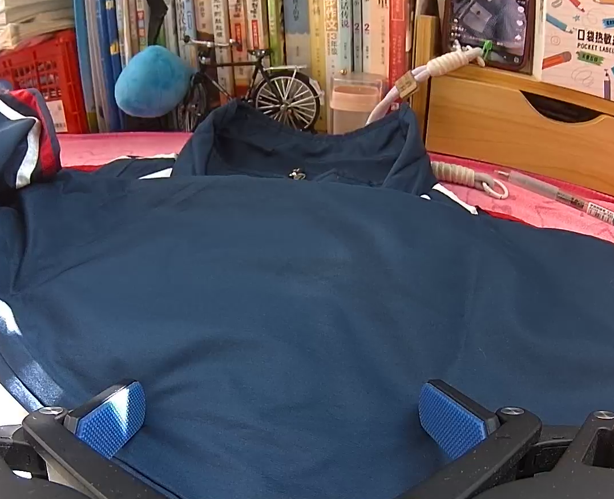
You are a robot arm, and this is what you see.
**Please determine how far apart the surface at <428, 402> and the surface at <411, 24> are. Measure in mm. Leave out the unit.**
308

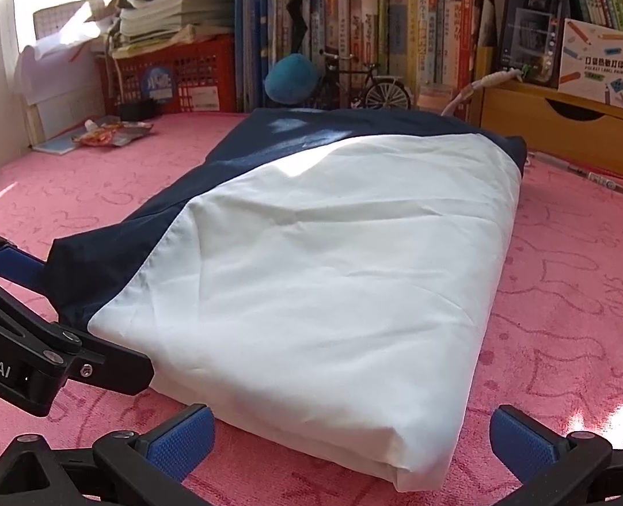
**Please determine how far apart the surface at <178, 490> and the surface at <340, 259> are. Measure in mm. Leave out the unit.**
155

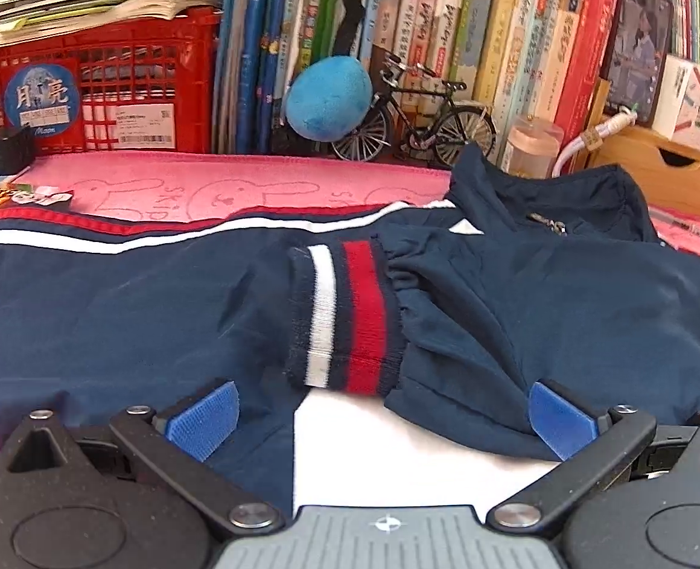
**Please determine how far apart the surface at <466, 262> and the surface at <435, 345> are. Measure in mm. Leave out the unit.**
67

